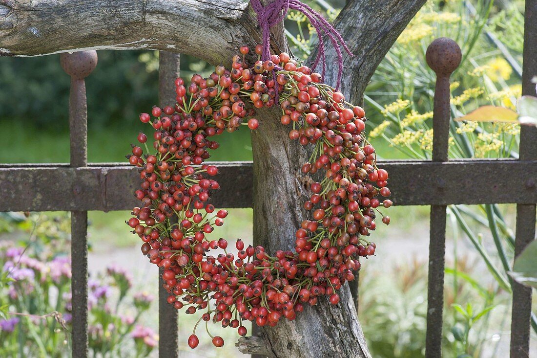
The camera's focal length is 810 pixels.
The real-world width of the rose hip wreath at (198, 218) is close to 22 cm.
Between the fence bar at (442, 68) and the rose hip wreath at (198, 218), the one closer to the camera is the rose hip wreath.
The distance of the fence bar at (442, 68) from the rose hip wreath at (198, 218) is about 29 cm.
